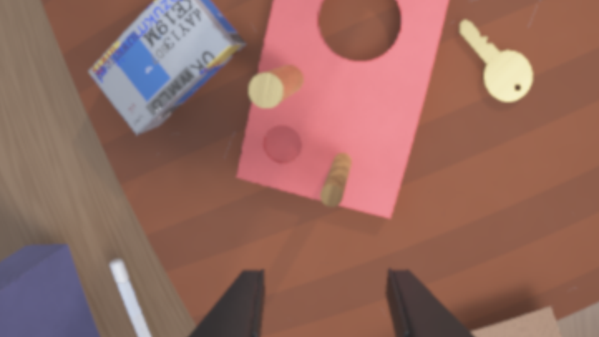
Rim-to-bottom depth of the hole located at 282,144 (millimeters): 4
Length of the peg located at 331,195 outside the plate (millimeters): 53
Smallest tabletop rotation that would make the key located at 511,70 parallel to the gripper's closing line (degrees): 29
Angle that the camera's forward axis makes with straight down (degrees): 18
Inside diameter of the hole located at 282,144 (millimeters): 20
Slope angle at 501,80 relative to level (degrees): 0
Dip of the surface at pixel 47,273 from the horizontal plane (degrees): 90
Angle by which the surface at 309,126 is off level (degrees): 1
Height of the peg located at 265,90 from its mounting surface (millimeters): 51
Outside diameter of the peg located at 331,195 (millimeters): 9
